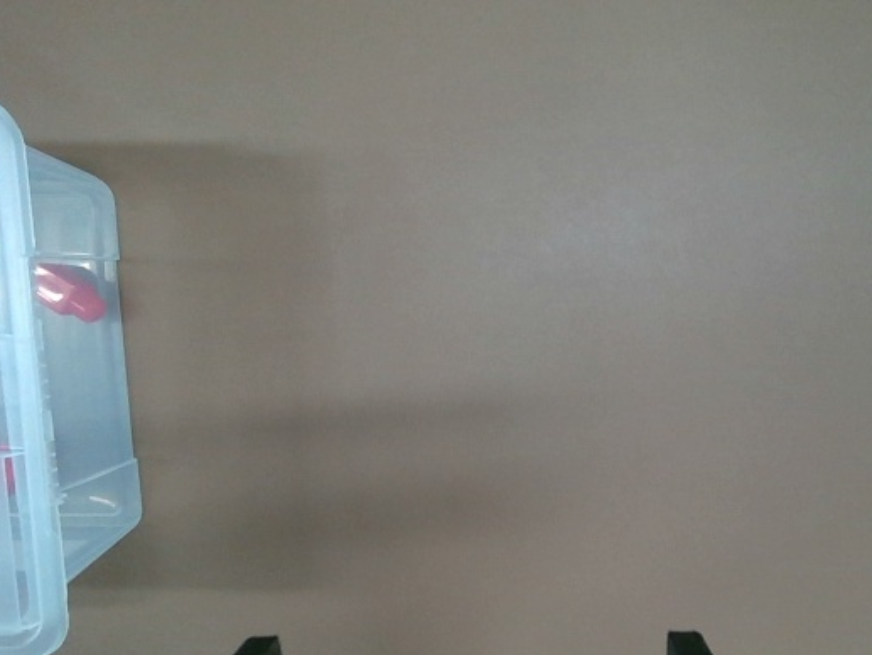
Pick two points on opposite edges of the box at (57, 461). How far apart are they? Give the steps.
Actual size ≈ 37.3 cm
Edge pixels: (57, 161), (57, 647)
Size in the image = 647 − 161 = 486 px
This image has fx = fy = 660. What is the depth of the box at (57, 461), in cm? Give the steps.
Depth = focal length × actual size ÷ size in the image = 660 × 37.3 ÷ 486 = 50.7 cm
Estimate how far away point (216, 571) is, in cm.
64.4
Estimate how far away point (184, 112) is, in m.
0.575
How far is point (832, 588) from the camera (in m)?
0.643
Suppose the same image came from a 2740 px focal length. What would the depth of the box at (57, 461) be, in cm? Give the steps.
Depth = focal length × actual size ÷ size in the image = 2740 × 37.3 ÷ 486 = 210.3 cm
